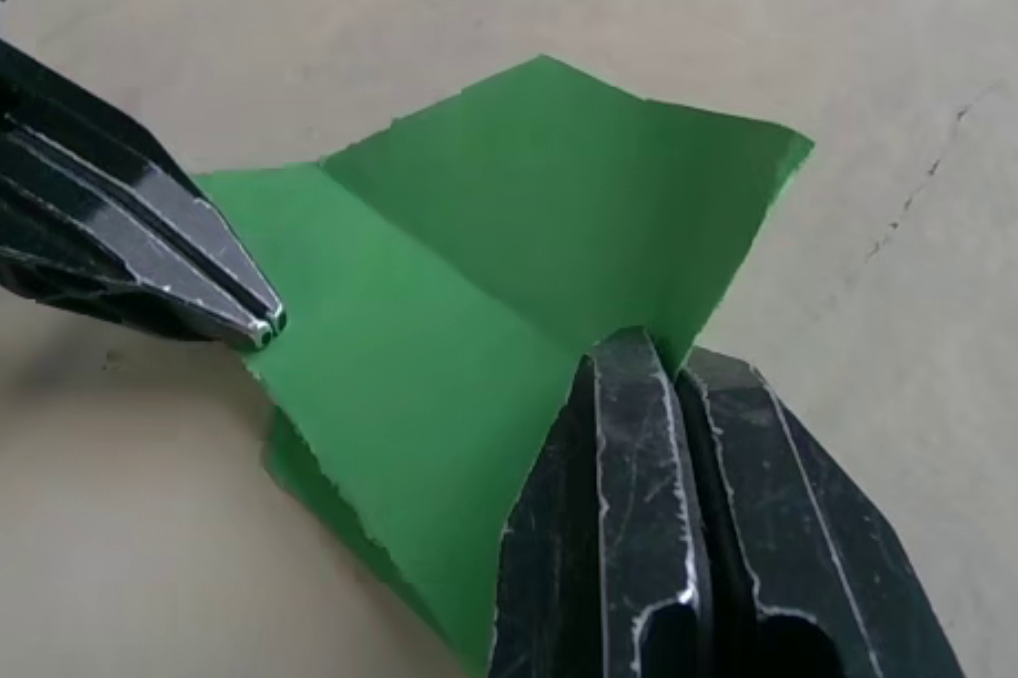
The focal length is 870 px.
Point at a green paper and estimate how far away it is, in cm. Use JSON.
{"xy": [449, 258], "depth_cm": 13.9}
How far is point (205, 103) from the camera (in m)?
0.203
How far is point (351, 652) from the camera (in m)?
0.112
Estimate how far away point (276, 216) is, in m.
0.166
